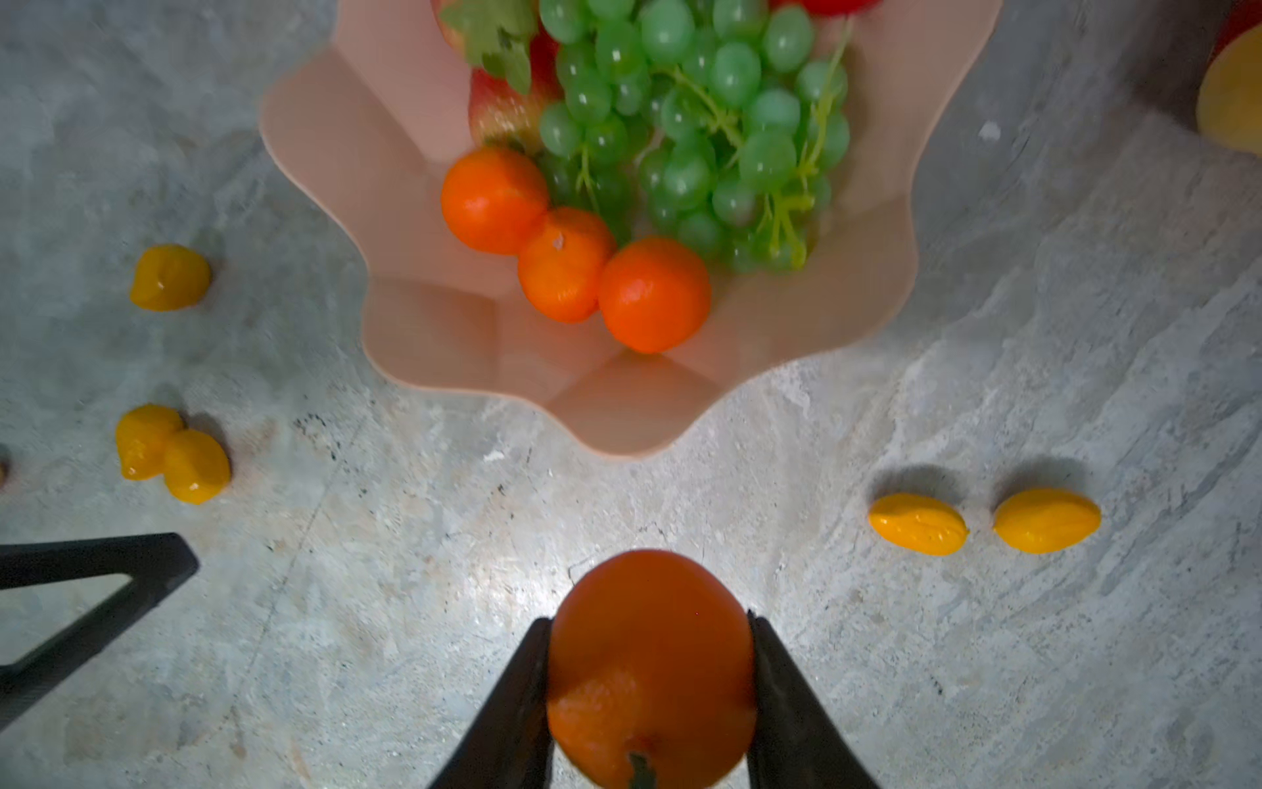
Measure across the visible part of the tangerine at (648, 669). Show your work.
True span ≈ 3.6 cm
Opposite edges: (548, 669), (752, 669)
Span in pixels = 752 - 548 = 204 px
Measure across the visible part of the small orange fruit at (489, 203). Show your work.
True span ≈ 4.0 cm
Opposite edges: (467, 245), (518, 153)
Span in pixels = √((518 - 467)² + (245 - 153)²) = 105 px
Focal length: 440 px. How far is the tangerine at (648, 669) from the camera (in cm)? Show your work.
Distance = focal length × true span / span in pixels = 440 × 3.6 / 204 = 7.8 cm
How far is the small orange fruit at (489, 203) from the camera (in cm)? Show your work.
Distance = focal length × true span / span in pixels = 440 × 4.0 / 105 = 16.8 cm
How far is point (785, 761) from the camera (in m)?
0.07
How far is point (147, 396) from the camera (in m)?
0.26
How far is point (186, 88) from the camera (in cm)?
24.9
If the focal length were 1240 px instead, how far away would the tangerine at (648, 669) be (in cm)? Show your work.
Distance = focal length × true span / span in pixels = 1240 × 3.6 / 204 = 21.9 cm
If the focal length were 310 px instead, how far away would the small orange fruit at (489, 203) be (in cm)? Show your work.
Distance = focal length × true span / span in pixels = 310 × 4.0 / 105 = 11.8 cm
